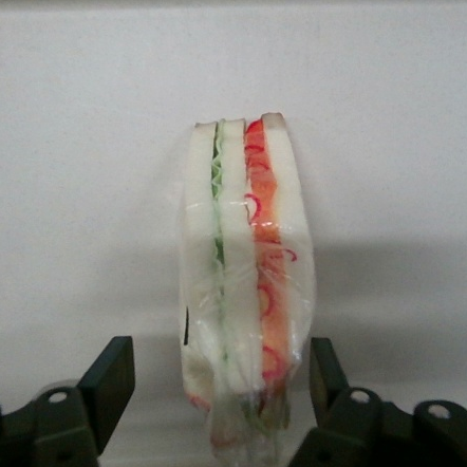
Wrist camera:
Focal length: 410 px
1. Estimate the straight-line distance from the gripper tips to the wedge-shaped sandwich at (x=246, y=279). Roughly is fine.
about 4 cm
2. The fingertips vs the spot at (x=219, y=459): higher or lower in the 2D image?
higher
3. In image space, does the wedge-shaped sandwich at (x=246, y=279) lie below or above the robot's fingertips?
above
